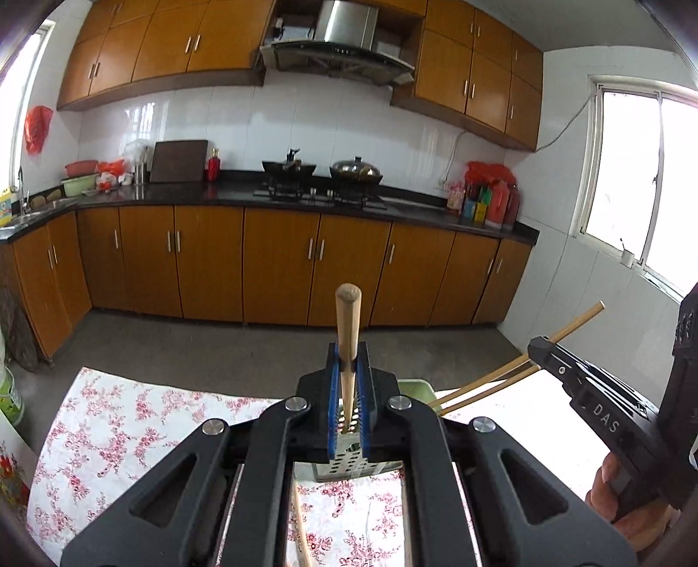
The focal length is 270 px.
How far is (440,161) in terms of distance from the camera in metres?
1.823

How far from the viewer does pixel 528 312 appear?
1.676 m

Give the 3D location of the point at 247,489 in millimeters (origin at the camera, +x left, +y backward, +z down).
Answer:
(21, -40, 42)

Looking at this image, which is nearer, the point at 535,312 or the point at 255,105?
the point at 255,105

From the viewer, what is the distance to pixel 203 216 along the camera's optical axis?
1.153 meters

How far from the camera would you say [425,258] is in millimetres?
1509

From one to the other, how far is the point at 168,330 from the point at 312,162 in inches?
55.45

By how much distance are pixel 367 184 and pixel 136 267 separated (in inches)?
55.79

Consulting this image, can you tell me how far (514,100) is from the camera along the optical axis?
131.8cm

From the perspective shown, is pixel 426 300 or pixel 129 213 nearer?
pixel 129 213

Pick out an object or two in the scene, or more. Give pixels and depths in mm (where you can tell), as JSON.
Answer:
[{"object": "grey floor", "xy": [218, 340], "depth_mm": 1363}, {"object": "pale perforated utensil holder", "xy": [349, 469], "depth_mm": 281}, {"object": "wooden chopstick", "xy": [348, 314]}, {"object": "dark counter", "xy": [236, 194], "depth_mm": 1248}, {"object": "floral cloth", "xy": [131, 419]}]

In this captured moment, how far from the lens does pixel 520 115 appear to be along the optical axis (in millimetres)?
1377

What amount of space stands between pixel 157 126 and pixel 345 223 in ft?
5.095

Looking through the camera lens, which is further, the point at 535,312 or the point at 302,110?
the point at 535,312

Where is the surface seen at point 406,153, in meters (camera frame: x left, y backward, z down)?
(-0.424, -1.755, -0.940)

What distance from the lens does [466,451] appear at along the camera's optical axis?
0.188ft

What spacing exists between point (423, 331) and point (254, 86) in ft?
6.717

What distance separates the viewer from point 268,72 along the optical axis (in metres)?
1.318
